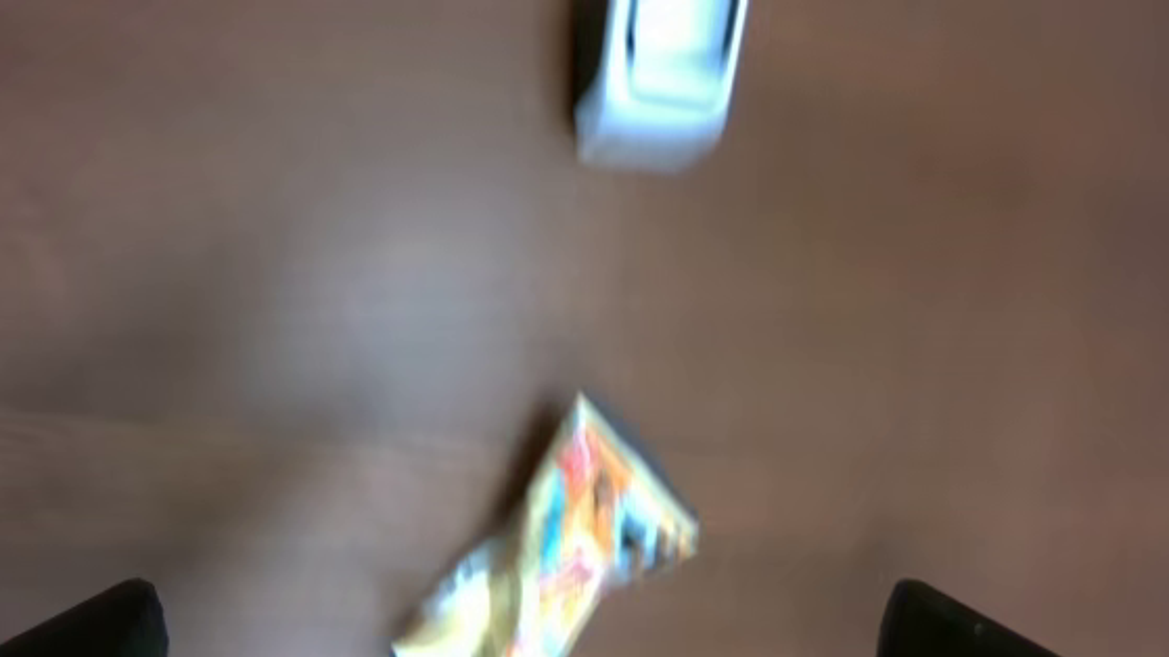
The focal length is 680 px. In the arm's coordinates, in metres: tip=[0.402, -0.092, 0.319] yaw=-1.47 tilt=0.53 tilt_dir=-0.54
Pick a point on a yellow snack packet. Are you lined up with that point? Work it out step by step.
Yellow snack packet: at (601, 530)
Going straight down, the gripper lands at: (325, 413)
Offset right in the image ≈ 0.165 m
Offset up in the image ≈ -0.073 m
Image right, in the arm's axes = (cos(yaw), sin(yaw)) = (cos(-1.47), sin(-1.47)) = (0.101, -0.995)
Image up, in the arm's axes = (-sin(yaw), cos(yaw)) = (0.995, 0.101)
Move = offset right × image right + offset up × image up = 0.165 × (0.101, -0.995) + (-0.073) × (0.995, 0.101) = (-0.056, -0.172) m
New position = tip + move = (0.402, -0.092) + (-0.056, -0.172) = (0.346, -0.264) m
Length of the move = √((-0.056)² + (-0.172)²) = 0.181 m
Lined up (within 0.02 m)? 0.181 ≥ 0.02, so no
